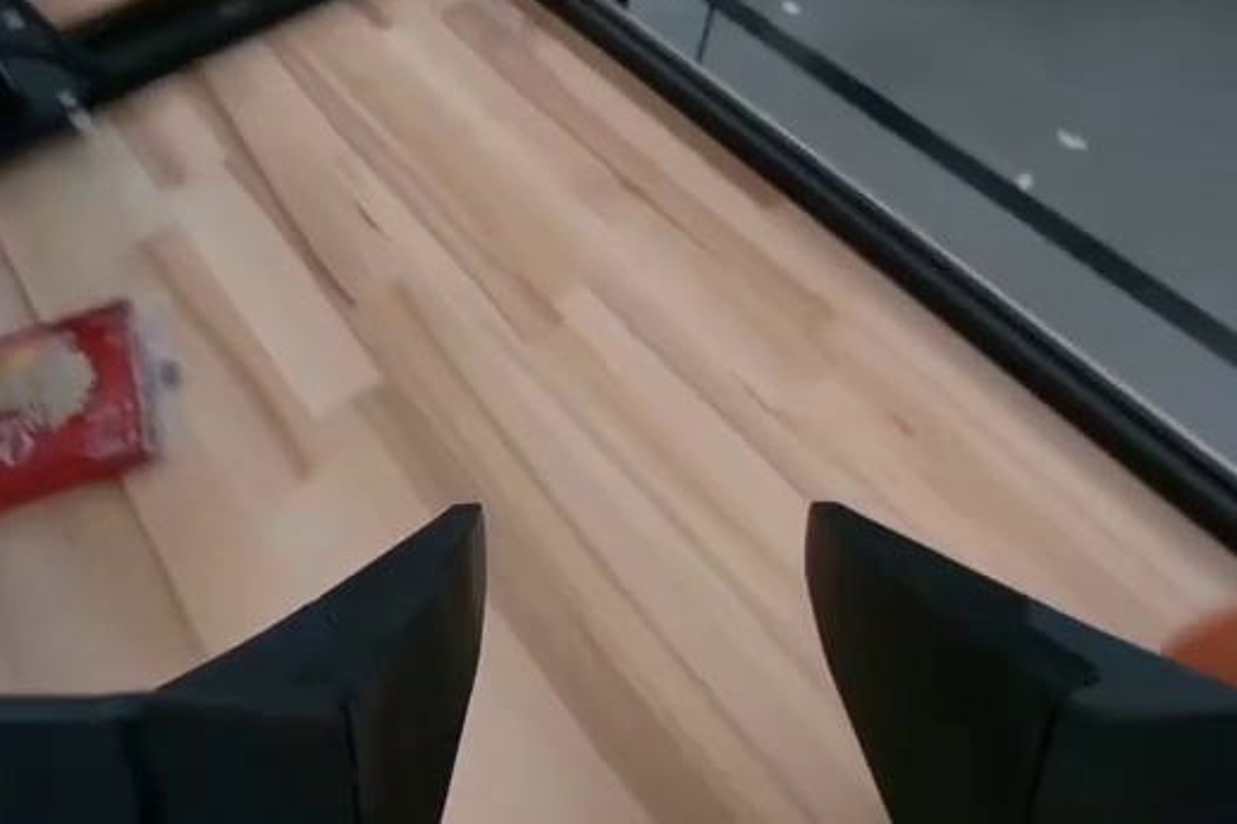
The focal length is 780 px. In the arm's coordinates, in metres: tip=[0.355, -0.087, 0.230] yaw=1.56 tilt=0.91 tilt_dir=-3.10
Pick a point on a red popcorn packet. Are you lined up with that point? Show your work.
Red popcorn packet: pixel (17, 419)
Where the gripper would land if lowered vertically: (641, 756)
Error right in the image ≈ -0.314 m
Error up in the image ≈ 0.156 m
Image right, in the arm's axes = (cos(yaw), sin(yaw)) = (cos(1.56), sin(1.56)) = (0.011, 1.000)
Image up, in the arm's axes = (-sin(yaw), cos(yaw)) = (-1.000, 0.011)
Move = error right × image right + error up × image up = -0.314 × (0.011, 1.000) + 0.156 × (-1.000, 0.011) = (-0.159, -0.312) m
Goal = tip + move = (0.355, -0.087) + (-0.159, -0.312) = (0.196, -0.399) m
Distance to move = √((-0.159)² + (-0.312)²) = 0.350 m
Lined up (within 0.02 m)? 0.350 ≥ 0.02, so no
